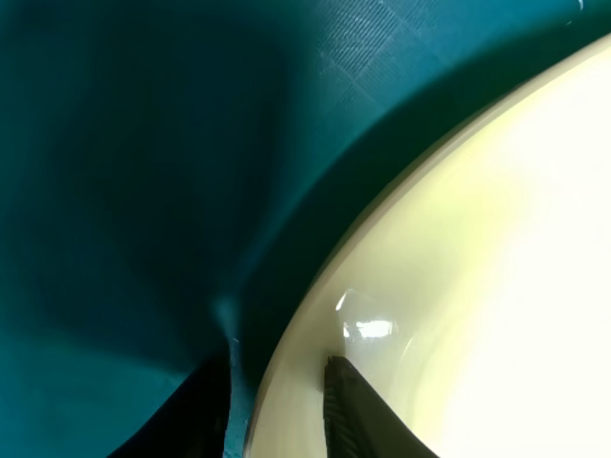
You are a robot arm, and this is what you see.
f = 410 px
Input: Distance of the tray floor located at (59,191) from the lens, in inches? No need to be exact. Answer in a sentence.
Output: From the lens, the tray floor located at (59,191) is about 3 in away.
Input: I'd like the distance from the camera to the point at (5,225). In inches, please. No need to be exact. Answer in a sentence.
Output: The z-distance from the camera to the point at (5,225) is 3 in.
Input: depth of the point at (75,431)
In inches, please. No need to be exact. Answer in a sentence.
Output: Seen from the camera, the point at (75,431) lies at a depth of 4 in.
Input: Pick the farther one: the point at (180,45) or the point at (513,327). Answer in a sentence.
Output: Given the point at (180,45) and the point at (513,327), the farther one from the lens is the point at (513,327).
Input: Camera distance of the point at (306,50), in inches? No need to be exact. Answer in a sentence.
Output: From where the picture was taken, the point at (306,50) is about 3 in away.
Input: Where along the depth axis is the point at (419,82), counting from the camera, in inches? No need to be exact. Answer in a sentence.
Output: The distance between the camera and the point at (419,82) comes out to 3 in.
Input: Distance from camera to the point at (354,434): does it exceed 6 in?
Output: nope
